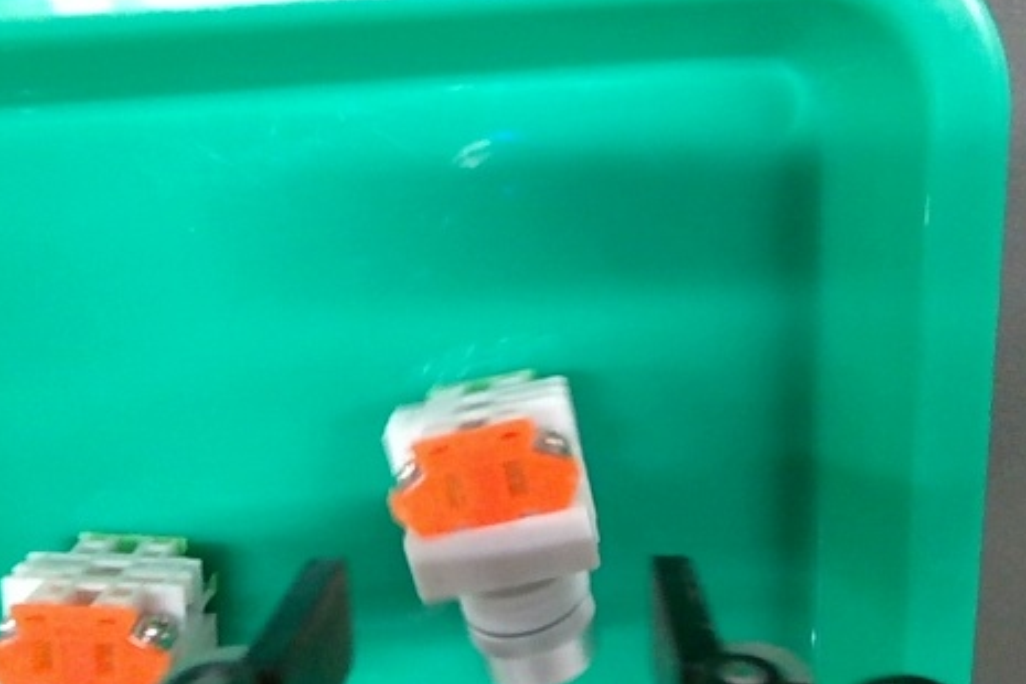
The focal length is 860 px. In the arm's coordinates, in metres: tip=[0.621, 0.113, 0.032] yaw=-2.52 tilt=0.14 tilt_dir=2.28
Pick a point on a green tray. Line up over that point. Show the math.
Green tray: pixel (190, 204)
Where the gripper would land: (502, 613)
Error right in the picture ≈ -0.062 m
Error up in the picture ≈ 0.082 m
Picture right, in the arm's axes = (cos(yaw), sin(yaw)) = (cos(-2.52), sin(-2.52)) = (-0.813, -0.582)
Picture up, in the arm's axes = (-sin(yaw), cos(yaw)) = (0.582, -0.813)
Move = error right × picture right + error up × picture up = -0.062 × (-0.813, -0.582) + 0.082 × (0.582, -0.813) = (0.098, -0.031) m
Goal = tip + move = (0.621, 0.113) + (0.098, -0.031) = (0.719, 0.082) m
Distance to move = √(0.098² + (-0.031)²) = 0.103 m
Lined up to begin with (within 0.02 m)? 0.103 ≥ 0.02, so no
